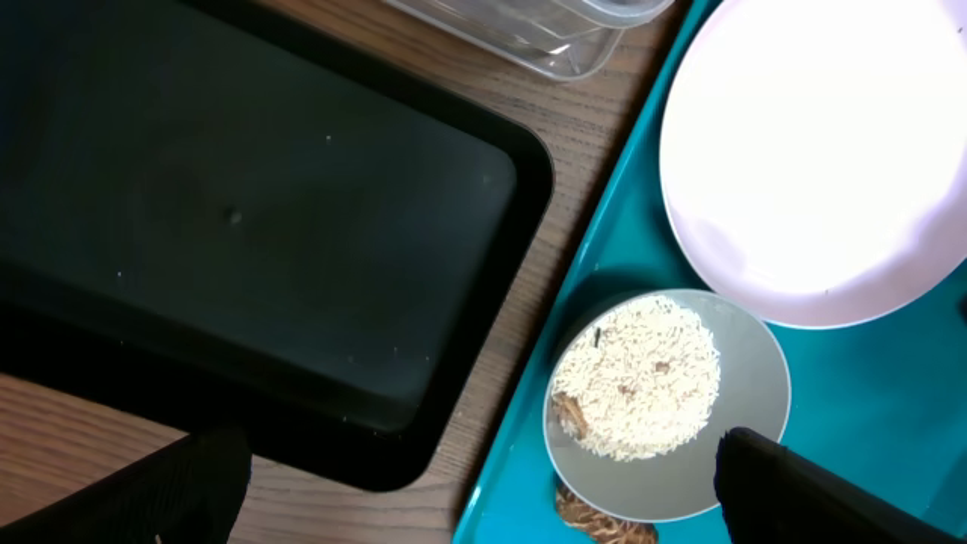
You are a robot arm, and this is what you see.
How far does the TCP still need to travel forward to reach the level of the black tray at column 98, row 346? 5.3in
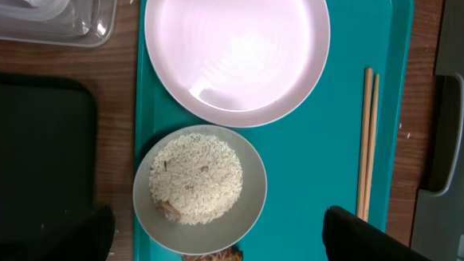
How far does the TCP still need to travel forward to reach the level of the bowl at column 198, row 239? 4.2in
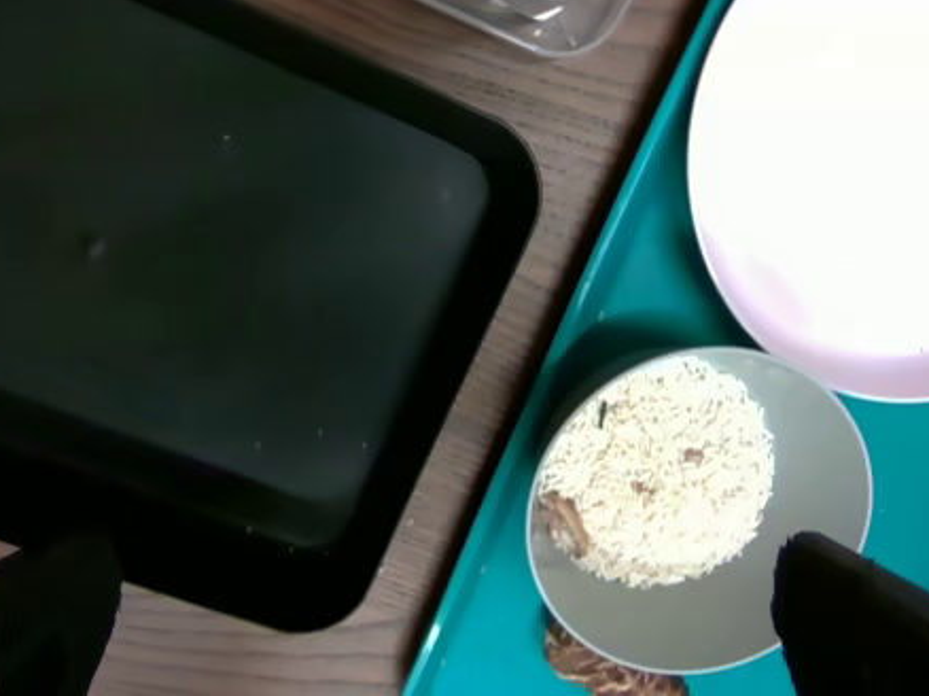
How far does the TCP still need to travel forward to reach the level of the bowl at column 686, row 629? 4.2in
